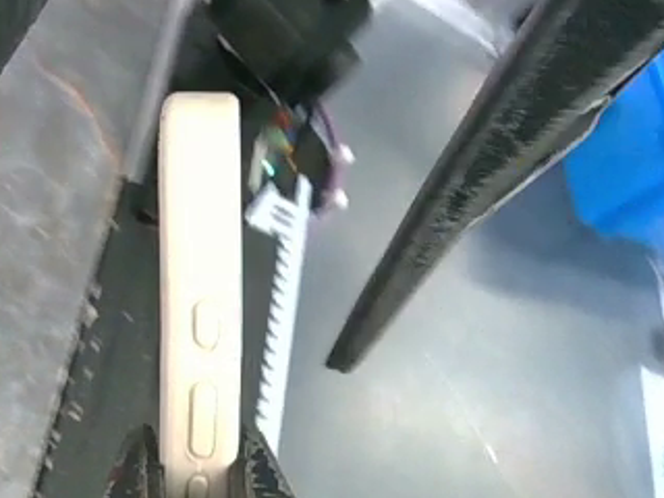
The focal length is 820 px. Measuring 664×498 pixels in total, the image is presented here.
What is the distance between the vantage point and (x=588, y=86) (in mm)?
127

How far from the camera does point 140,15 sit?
22.26 inches

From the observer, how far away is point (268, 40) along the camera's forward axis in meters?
0.444

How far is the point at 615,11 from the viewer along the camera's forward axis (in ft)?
0.403

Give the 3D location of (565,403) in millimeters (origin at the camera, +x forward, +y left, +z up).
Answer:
(637, -175, -118)

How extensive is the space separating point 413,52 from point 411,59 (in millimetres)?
10

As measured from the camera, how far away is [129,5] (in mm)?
565

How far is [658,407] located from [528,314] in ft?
0.489

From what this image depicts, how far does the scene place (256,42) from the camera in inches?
17.63

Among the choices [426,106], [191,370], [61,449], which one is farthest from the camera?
[426,106]

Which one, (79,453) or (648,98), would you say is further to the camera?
(648,98)

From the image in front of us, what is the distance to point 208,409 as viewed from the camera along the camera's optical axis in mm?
114

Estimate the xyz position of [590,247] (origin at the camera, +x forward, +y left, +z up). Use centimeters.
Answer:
(75.7, -22.4, -0.2)

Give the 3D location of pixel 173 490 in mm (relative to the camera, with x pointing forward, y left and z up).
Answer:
(108, 22, -33)

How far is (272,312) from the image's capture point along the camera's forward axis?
1.663ft

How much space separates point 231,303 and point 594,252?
68.6 cm

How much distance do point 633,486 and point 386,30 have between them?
42.0 cm

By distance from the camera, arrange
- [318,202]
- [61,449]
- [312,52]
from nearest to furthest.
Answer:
[61,449], [312,52], [318,202]

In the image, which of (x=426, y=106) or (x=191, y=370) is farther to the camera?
(x=426, y=106)

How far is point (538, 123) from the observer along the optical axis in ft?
0.427

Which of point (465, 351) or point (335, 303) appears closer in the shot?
point (335, 303)

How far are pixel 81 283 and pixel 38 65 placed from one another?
14.8 cm

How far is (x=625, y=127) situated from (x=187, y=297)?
675 mm
